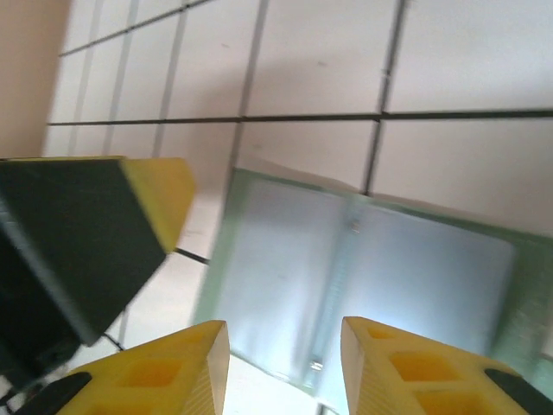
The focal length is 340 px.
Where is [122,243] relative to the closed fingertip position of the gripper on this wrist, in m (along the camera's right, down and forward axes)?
(-0.050, -0.024, 0.012)

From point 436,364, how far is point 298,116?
0.16m

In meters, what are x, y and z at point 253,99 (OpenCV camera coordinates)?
(-0.015, -0.073, 0.225)

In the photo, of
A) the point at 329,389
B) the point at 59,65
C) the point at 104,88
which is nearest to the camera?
the point at 329,389

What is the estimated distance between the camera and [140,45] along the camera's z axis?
1.107 ft

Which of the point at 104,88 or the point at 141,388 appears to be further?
the point at 104,88

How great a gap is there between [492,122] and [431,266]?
0.208 ft

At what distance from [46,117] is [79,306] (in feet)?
1.78

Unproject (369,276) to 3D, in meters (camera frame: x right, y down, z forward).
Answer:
(0.043, 0.030, 0.158)

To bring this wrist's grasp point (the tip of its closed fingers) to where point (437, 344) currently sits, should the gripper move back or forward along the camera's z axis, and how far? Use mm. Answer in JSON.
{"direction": "back", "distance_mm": 21}

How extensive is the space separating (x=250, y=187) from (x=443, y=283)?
0.12m

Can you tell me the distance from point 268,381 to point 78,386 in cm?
14.8

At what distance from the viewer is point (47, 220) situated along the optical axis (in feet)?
0.30

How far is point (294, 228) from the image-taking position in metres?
0.19

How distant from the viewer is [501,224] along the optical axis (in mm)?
130

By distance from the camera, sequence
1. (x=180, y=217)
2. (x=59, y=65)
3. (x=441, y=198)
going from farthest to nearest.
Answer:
1. (x=59, y=65)
2. (x=441, y=198)
3. (x=180, y=217)

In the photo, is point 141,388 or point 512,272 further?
point 512,272

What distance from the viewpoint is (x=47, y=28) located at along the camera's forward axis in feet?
1.67

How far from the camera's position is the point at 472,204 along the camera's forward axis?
0.14 meters

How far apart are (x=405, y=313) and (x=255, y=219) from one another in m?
0.10

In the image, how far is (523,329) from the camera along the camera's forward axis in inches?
4.81

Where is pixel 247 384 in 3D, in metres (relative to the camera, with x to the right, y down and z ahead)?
(-0.017, 0.102, 0.200)

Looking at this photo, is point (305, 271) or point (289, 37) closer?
point (305, 271)

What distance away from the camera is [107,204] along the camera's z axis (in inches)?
3.98

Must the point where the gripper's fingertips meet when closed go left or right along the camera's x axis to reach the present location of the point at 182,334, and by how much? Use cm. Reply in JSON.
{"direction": "left", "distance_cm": 2.4}

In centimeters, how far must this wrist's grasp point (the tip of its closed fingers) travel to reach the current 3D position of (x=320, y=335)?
8.4

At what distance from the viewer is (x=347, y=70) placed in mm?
182
